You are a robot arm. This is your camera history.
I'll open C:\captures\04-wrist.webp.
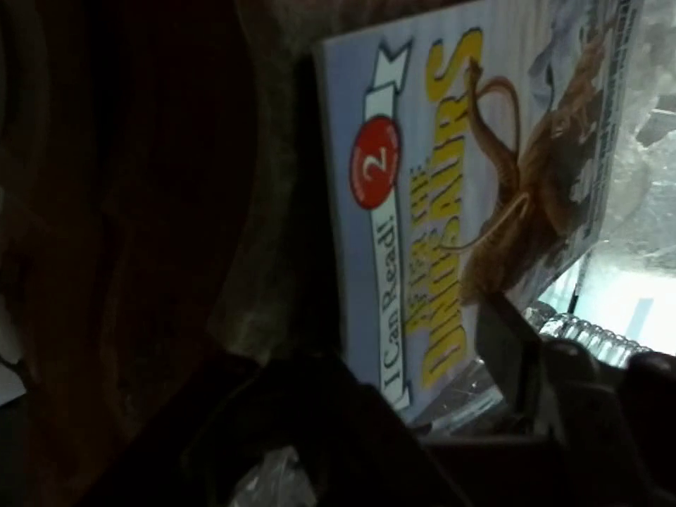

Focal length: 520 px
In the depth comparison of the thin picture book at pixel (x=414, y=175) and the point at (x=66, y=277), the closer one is the thin picture book at pixel (x=414, y=175).
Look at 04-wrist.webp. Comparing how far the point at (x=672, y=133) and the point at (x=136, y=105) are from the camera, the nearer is the point at (x=136, y=105).
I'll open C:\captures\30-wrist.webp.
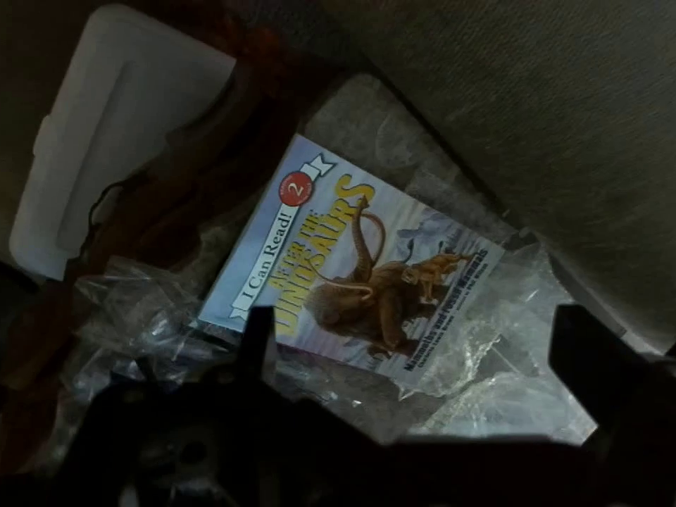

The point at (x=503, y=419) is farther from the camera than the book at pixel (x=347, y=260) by 15 cm.
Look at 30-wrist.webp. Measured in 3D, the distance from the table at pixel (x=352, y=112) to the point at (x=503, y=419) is 38 cm.
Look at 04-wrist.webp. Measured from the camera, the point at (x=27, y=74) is 27 cm away.
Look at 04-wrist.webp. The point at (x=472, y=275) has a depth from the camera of 23 cm.
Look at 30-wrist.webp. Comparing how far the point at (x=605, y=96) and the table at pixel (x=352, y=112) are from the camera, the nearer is the point at (x=605, y=96).
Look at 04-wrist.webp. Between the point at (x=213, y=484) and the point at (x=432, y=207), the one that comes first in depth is the point at (x=213, y=484).
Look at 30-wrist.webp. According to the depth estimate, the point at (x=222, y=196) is 44 cm from the camera.
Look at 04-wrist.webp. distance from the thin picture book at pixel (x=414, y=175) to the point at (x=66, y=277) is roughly 21 cm
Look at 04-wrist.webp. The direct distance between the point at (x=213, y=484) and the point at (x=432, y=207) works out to 12 cm.
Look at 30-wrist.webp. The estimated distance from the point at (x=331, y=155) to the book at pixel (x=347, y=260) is 9 cm.
